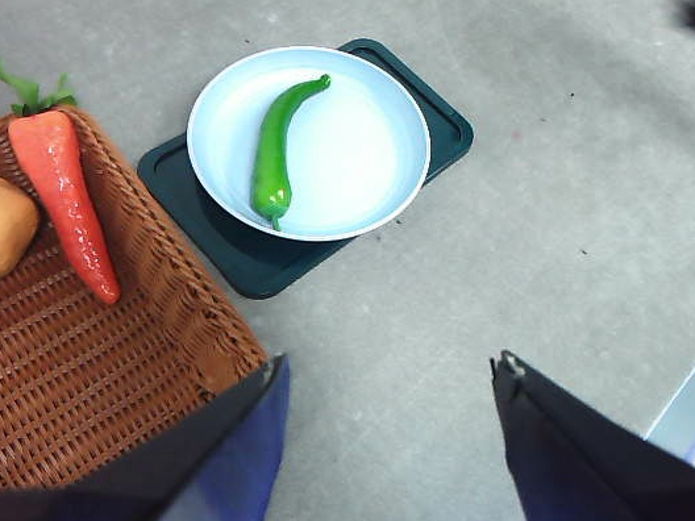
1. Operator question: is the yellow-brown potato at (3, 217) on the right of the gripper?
No.
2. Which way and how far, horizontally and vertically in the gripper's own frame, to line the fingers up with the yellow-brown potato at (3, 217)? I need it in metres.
left 0.255, down 0.045
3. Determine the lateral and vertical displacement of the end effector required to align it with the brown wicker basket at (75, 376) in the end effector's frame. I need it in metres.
left 0.210, down 0.144
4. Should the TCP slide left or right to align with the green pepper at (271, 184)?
left
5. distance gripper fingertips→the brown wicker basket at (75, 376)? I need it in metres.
0.341
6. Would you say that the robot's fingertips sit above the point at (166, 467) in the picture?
Yes.
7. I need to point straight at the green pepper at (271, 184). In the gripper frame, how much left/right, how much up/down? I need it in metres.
left 0.093, down 0.040
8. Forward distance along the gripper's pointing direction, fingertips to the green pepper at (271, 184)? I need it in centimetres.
33.1
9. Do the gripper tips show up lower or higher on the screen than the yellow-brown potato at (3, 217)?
Lower.
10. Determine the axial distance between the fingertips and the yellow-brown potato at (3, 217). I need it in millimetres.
260
